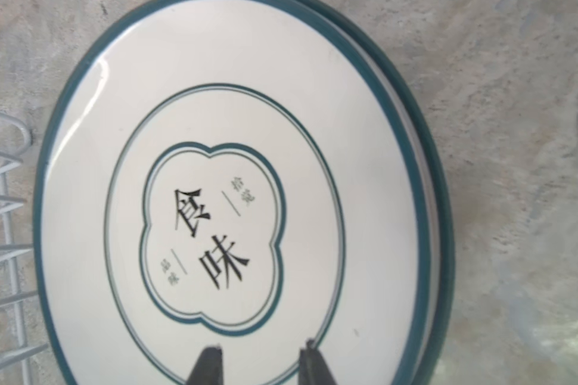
Prompt: How distant is the white plate at (236, 207) from the gripper fingertips in centimetres? Just the number.
Response: 7.3

